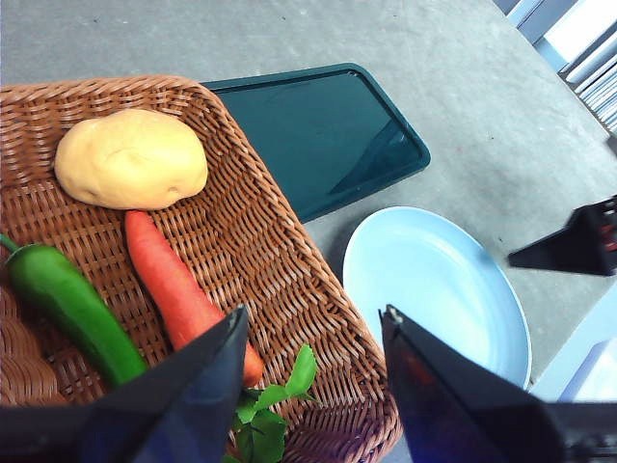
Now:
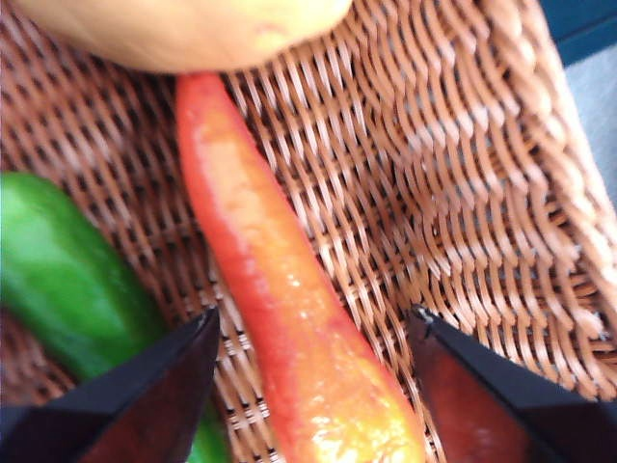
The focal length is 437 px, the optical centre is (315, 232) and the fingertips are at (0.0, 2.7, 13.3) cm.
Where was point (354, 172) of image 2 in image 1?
[213, 260]
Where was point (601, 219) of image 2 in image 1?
[314, 252]
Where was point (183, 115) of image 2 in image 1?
[131, 225]
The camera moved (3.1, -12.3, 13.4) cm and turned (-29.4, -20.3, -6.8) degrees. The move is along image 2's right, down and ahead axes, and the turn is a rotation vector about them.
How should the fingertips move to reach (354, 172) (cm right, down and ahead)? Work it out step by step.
Match in image 1: (213, 260)
Lens distortion: small
Without the rotation = (213, 260) rotated by (29.4, 20.3, 6.8) degrees = (383, 17)
Shift in y = 17 - 172 = -155 px
Pixels from centre = 17 - 232 = -215 px
Depth = (focal length × move down - pixels from centre × move ahead) / shift = (437 × (-12.3) - (-215) × 13.4) / (-155) = (-5375.1 - (-2881)) / (-155) = -2494.1 / (-155) = 16.1 cm
Right of the camera = (x - centre x) × depth / focal length = (354 - 315) × 16.1 / 437 = 1.4 cm
Down from the camera = (y - centre y) × depth / focal length = (172 - 232) × 16.1 / 437 = -2.2 cm
Offset = (right, down, depth) - fingertips = (1.4, -2.2, 16.1) - (0.0, 2.7, 13.3) = (1.4, -4.9, 2.8) cm
Would the fingertips close on that exact spot? no
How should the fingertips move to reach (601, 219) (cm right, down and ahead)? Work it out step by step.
Match in image 1: (314, 252)
Lens distortion: small
Without the rotation = (314, 252) rotated by (29.4, 20.3, 6.8) degrees = (502, 12)
Shift in y = 12 - 219 = -207 px
Pixels from centre = 12 - 232 = -220 px
Depth = (focal length × move down - pixels from centre × move ahead) / shift = (437 × (-12.3) - (-220) × 13.4) / (-207) = (-5375.1 - (-2948)) / (-207) = -2427.1 / (-207) = 11.7 cm
Right of the camera = (x - centre x) × depth / focal length = (601 - 315) × 11.7 / 437 = 7.7 cm
Down from the camera = (y - centre y) × depth / focal length = (219 - 232) × 11.7 / 437 = -0.3 cm
Offset = (right, down, depth) - fingertips = (7.7, -0.3, 11.7) - (0.0, 2.7, 13.3) = (7.7, -3.0, -1.6) cm
Would the fingertips close on that exact spot? no
